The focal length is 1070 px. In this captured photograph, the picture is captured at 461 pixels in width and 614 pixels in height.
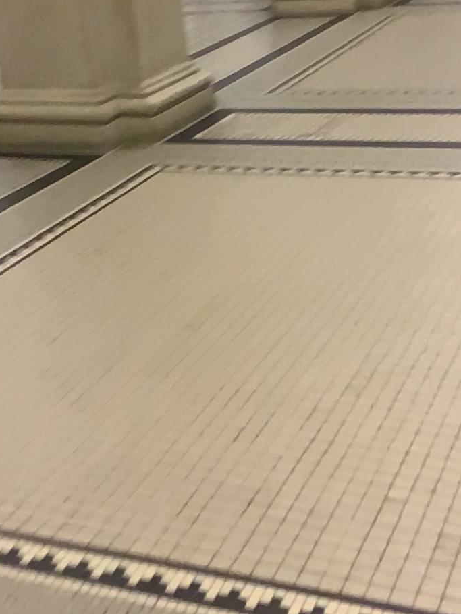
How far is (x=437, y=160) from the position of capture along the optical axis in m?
4.44

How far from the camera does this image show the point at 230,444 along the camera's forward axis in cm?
250

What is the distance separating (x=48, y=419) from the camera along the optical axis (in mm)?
2706

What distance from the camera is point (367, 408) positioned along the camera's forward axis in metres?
2.59

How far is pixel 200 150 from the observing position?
487cm

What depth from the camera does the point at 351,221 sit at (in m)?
3.81

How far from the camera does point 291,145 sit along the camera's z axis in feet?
15.8

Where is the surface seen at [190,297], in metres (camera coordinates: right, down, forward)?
(-0.13, -0.03, 3.33)

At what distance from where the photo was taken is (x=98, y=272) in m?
3.60

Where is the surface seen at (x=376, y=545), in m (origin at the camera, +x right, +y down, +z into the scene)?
(0.28, 0.45, 2.09)

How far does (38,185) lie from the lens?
4624 mm
